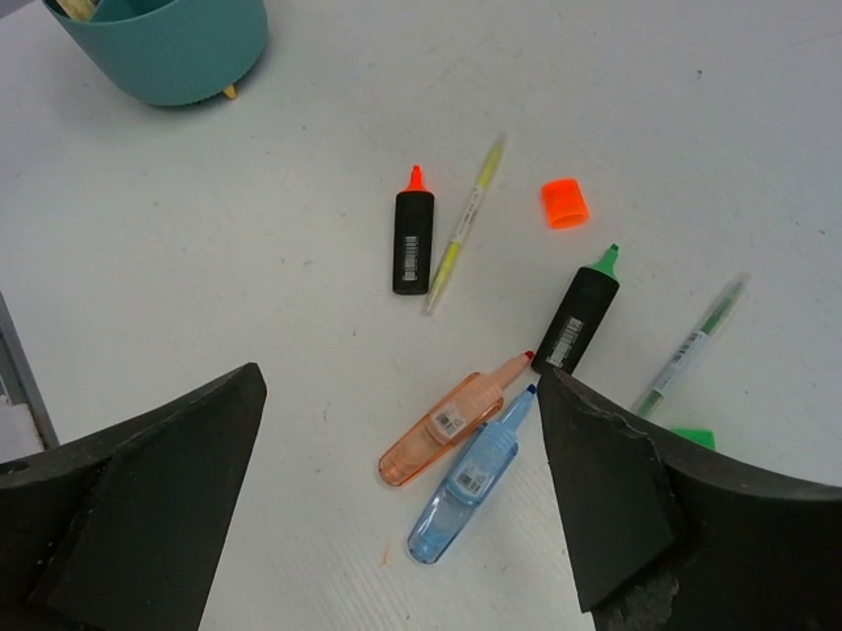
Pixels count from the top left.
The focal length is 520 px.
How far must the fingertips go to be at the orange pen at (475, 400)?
16.2cm

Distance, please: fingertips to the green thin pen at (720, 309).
25.7cm

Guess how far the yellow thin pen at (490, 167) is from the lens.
37.4cm

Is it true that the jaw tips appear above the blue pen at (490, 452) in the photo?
Yes

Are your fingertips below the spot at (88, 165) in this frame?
Yes

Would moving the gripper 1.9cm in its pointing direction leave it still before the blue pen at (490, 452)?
Yes

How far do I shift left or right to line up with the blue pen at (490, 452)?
4.5cm right

